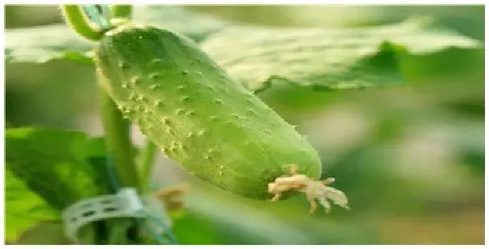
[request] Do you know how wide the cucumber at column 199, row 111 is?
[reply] 0.037 m
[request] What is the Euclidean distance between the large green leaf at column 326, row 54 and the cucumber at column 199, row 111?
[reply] 0.089 m
